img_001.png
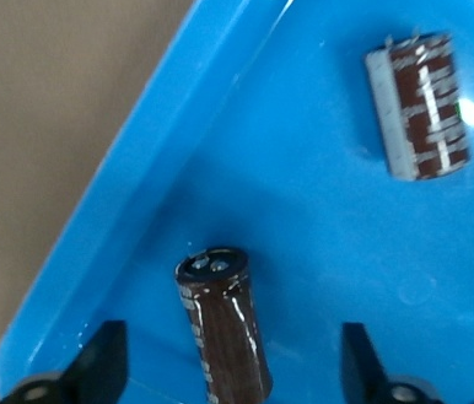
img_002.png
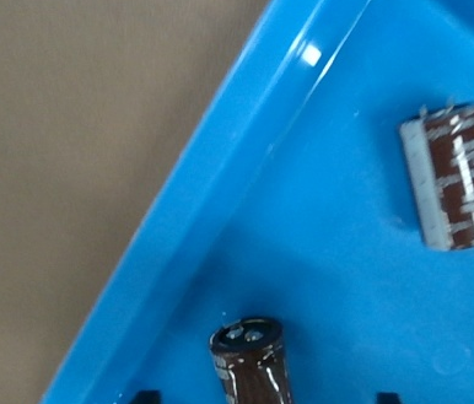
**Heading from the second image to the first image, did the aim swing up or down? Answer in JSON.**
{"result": "down"}

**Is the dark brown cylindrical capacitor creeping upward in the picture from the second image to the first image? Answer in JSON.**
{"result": "yes"}

